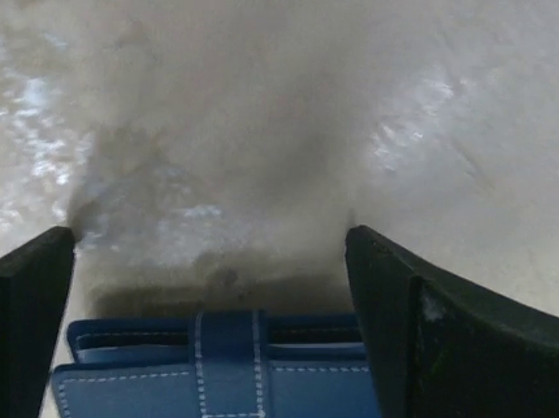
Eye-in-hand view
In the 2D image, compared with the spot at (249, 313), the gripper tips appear higher.
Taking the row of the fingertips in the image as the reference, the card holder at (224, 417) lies below it.
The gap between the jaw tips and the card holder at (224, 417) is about 5 cm.
